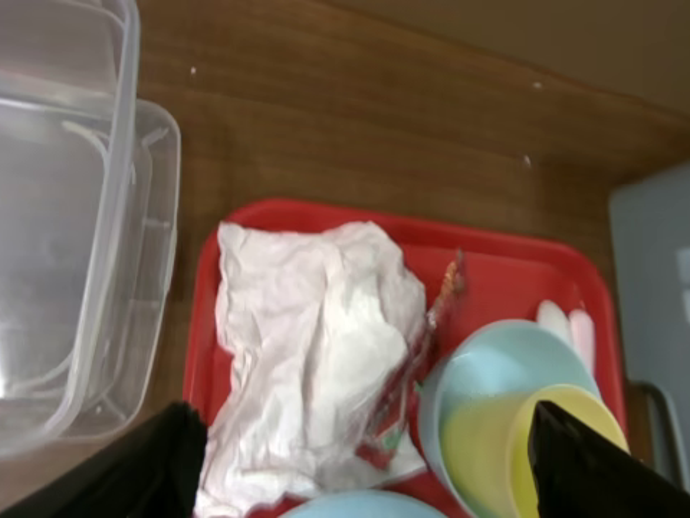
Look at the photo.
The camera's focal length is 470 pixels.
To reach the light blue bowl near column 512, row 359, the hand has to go right.
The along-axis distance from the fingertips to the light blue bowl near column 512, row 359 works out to 17.6 cm.
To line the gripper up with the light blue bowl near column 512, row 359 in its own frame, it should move 9.6 cm to the right and 12.1 cm down.
